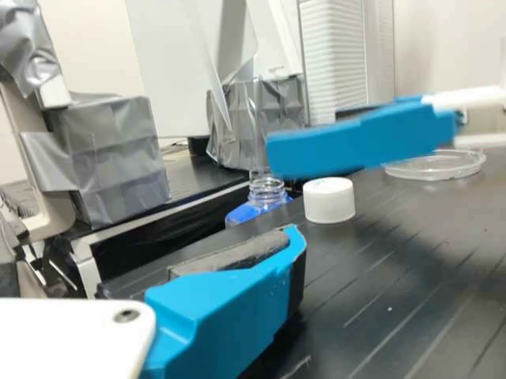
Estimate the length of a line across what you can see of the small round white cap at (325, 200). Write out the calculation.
Real span ~ 3.7 cm
Opposite edges: (303, 202), (353, 198)
Apparent span = sqrt((353 - 303)**2 + (202 - 198)**2) = 50 px
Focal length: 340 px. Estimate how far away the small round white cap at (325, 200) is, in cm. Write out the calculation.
Distance from the camera = focal length * real span / apparent span = 340 * 3.7 / 50 = 25.2 cm
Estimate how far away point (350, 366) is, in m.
0.130
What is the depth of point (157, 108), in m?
0.642
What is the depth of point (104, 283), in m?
0.222
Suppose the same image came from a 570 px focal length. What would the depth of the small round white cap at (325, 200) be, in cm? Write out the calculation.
Distance from the camera = focal length * real span / apparent span = 570 * 3.7 / 50 = 42.2 cm
